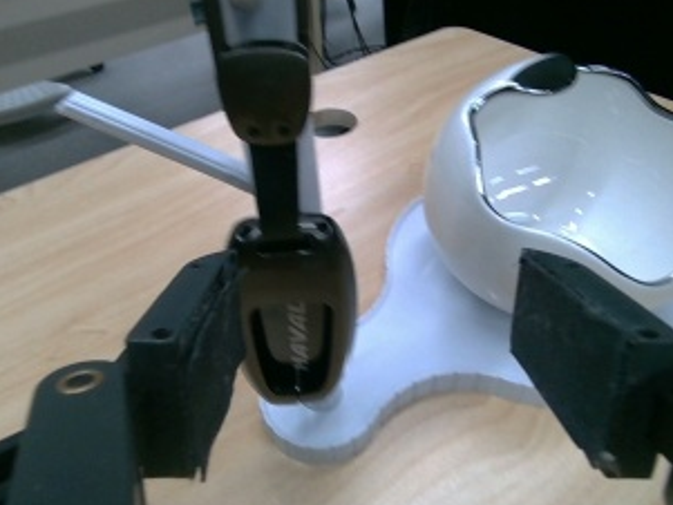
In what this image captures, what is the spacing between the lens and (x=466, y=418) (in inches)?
8.96

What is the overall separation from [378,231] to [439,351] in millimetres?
107

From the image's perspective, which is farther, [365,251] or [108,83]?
[108,83]

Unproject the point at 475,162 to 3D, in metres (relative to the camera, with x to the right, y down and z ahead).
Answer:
(0.057, -0.037, 0.202)

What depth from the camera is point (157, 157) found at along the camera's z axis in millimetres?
399

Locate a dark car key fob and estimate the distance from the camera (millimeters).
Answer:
[294, 313], 150 millimeters

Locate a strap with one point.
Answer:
(271, 112)

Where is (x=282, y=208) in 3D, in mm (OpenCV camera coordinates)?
(-14, -11, 123)

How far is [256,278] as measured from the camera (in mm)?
134

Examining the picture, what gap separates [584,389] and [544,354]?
12mm

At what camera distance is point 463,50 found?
520 millimetres

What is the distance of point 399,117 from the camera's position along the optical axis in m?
0.43

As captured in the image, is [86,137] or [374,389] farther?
[86,137]

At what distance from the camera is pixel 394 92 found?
46.0 cm

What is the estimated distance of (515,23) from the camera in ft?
3.29

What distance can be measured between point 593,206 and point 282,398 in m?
0.21

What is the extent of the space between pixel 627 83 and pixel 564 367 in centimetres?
21.9

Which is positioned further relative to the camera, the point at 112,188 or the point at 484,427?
the point at 112,188

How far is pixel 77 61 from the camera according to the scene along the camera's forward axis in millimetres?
1239
